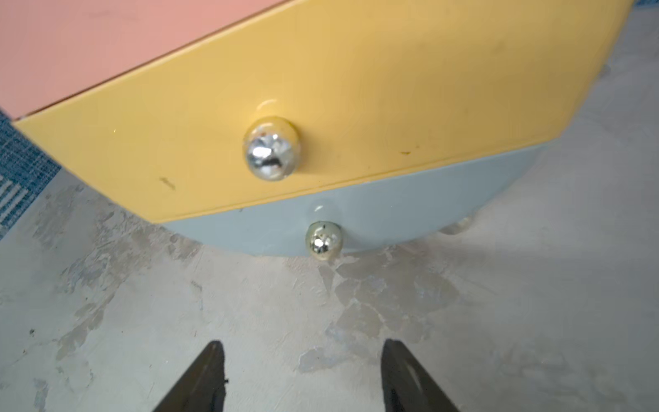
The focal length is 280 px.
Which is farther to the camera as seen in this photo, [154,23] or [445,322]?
[445,322]

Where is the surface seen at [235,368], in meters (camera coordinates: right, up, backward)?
(-0.072, -0.114, -0.208)

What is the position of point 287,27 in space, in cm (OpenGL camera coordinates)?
(-1.0, 4.0, -6.5)

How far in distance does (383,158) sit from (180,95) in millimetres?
63

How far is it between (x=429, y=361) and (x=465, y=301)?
42 mm

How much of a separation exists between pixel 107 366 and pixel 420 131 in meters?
0.32

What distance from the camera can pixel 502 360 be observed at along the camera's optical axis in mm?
171

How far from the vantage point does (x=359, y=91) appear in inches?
2.96

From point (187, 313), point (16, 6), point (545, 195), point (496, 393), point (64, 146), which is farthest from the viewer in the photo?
point (187, 313)

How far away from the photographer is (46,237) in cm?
37.6

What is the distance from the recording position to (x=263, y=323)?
0.721ft

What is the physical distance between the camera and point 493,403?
0.16 meters

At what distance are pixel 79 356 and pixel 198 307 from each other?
137 mm

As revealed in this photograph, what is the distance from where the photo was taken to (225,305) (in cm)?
23.7

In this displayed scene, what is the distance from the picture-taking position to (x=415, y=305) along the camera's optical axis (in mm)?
197

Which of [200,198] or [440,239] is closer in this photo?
[200,198]

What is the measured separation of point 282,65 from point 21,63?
79 mm

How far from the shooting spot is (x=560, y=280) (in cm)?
18.2

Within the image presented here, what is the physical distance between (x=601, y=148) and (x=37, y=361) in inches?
20.90

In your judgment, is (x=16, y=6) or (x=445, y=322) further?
(x=445, y=322)

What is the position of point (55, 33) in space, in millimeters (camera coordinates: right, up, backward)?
(-73, 43, -67)

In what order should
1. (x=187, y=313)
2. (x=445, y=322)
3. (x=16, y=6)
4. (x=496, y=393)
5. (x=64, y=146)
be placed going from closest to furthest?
(x=16, y=6)
(x=64, y=146)
(x=496, y=393)
(x=445, y=322)
(x=187, y=313)

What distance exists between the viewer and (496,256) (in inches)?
7.82
